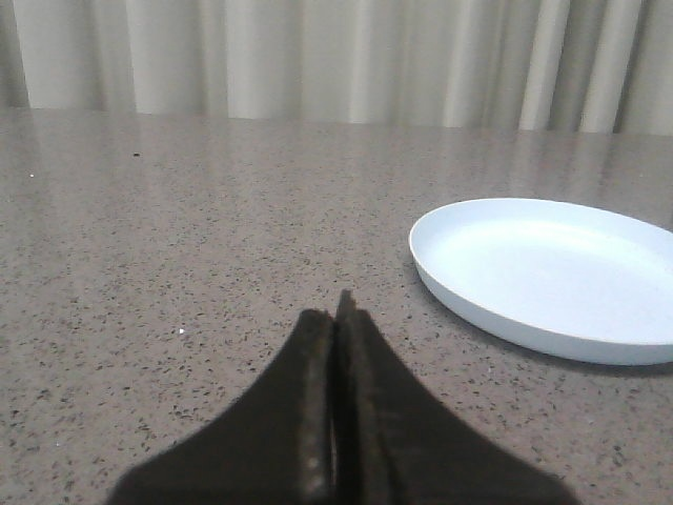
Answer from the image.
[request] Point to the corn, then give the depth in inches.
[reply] Corn not found.
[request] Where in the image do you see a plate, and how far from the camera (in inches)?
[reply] [547, 271], 13.2 inches
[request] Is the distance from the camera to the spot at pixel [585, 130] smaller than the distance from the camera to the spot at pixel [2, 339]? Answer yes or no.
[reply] No.
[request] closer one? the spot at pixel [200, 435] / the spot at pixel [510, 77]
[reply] The spot at pixel [200, 435].
